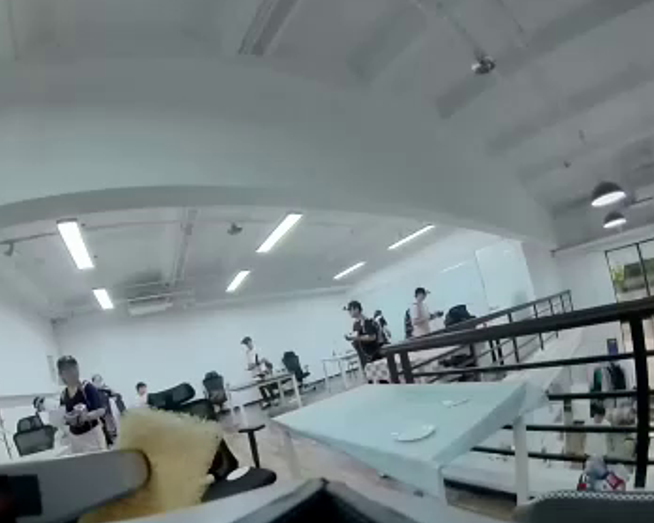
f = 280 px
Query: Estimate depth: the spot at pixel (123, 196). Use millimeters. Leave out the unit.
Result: 1370
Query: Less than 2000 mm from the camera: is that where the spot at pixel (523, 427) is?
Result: Yep
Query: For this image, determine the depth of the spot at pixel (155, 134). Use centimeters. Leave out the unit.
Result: 151.8
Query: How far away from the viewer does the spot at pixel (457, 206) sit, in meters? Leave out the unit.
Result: 3.051
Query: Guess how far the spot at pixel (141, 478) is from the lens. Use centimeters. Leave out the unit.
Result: 10.4
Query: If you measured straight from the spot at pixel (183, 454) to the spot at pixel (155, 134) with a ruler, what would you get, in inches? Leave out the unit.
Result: 73.5
